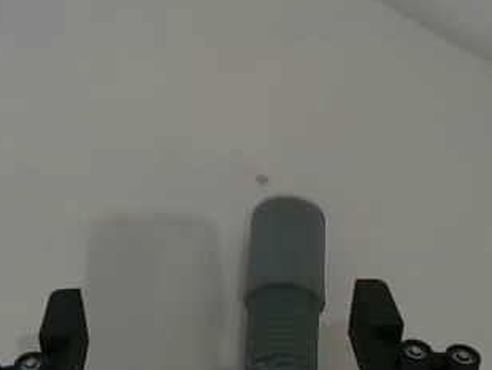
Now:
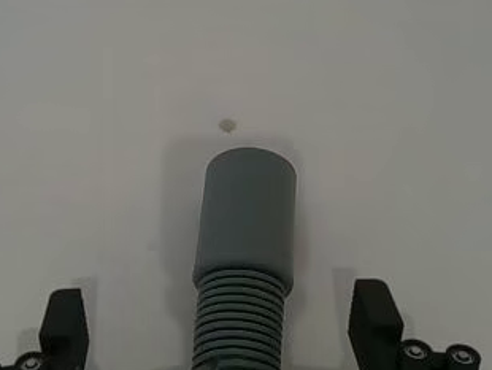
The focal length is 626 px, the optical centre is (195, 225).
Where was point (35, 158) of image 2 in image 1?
[118, 188]
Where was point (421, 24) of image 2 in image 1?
[426, 116]
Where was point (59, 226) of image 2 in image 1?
[139, 245]
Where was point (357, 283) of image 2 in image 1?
on the gripper
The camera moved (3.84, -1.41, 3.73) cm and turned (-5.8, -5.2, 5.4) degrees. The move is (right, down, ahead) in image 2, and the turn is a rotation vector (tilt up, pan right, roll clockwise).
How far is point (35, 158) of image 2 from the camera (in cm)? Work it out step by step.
In image 1: (118, 188)
Lens distortion: small
Without the rotation = (118, 188) rotated by (5.8, 5.2, -5.4) degrees = (169, 129)
Shift in x = 169 − 35 = 134 px
Pixels from centre = 169 − 195 = -26 px
Depth = (focal length × move right − pixels from centre × move ahead) ÷ shift = (626 × 3.84 − (-26) × 3.73) ÷ 134 = (2403.84 − (-96.98)) ÷ 134 = 2500.82 ÷ 134 = 18.7 cm
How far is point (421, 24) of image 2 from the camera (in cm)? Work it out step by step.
In image 1: (426, 116)
Lens distortion: small
Without the rotation = (426, 116) rotated by (5.8, 5.2, -5.4) degrees = (485, 18)
Shift in x = 485 − 421 = 64 px
Pixels from centre = 485 − 195 = 290 px
Depth = (focal length × move right − pixels from centre × move ahead) ÷ shift = (626 × 3.84 − 290 × 3.73) ÷ 64 = (2403.84 − 1081.7) ÷ 64 = 1322.14 ÷ 64 = 20.7 cm
